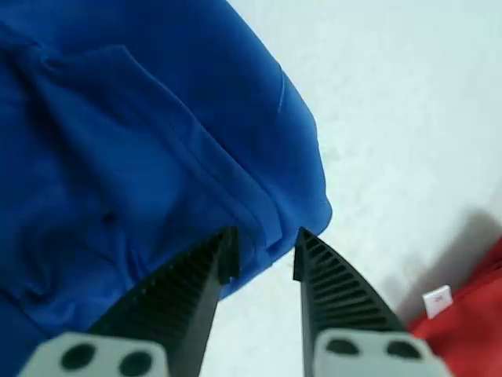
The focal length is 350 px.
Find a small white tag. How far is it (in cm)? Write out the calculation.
Location: (438, 298)
Endpoints: (425, 307), (451, 296)
Size in pixels = √((451 − 425)² + (307 − 296)²) = 28 px
Physical size ≈ 1.5 cm
Distance = focal length × physical size ÷ size in pixels = 350 × 1.5 ÷ 28 = 18.8 cm
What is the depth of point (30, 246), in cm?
15.6
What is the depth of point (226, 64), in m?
0.160
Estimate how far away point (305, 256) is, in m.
0.115
